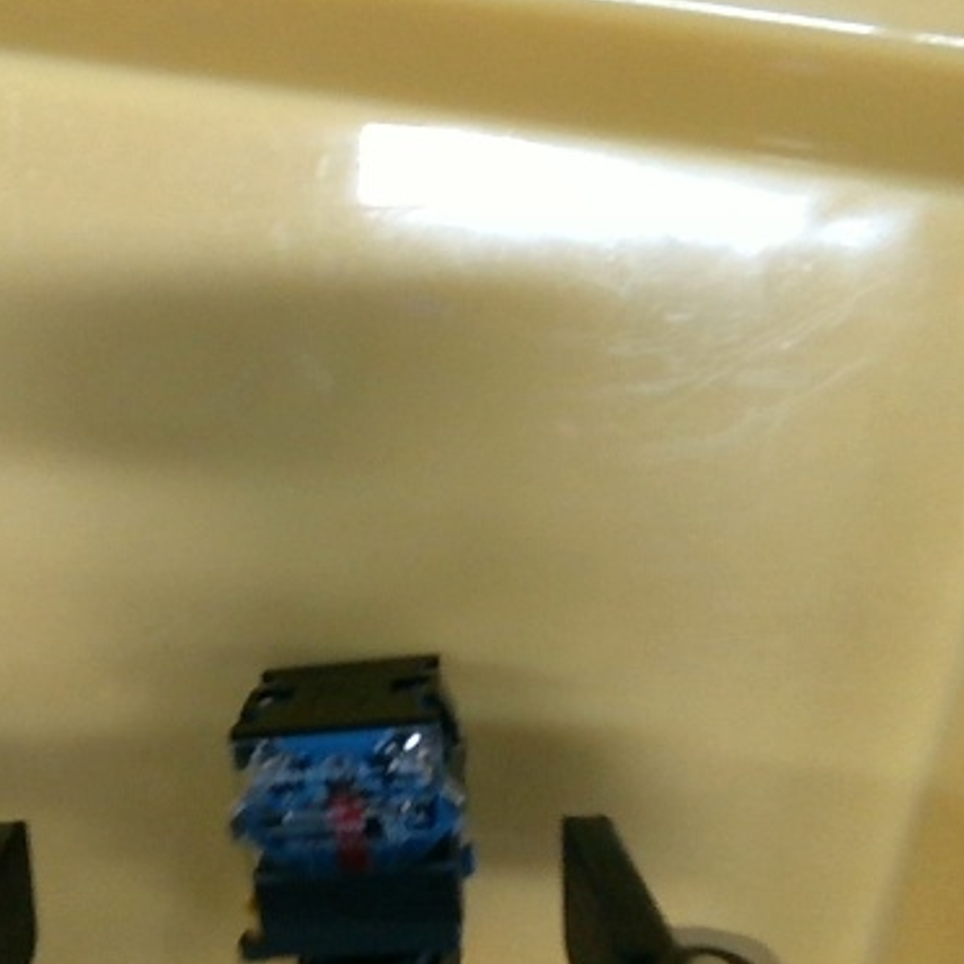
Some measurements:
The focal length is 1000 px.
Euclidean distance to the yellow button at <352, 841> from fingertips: 15 millimeters.
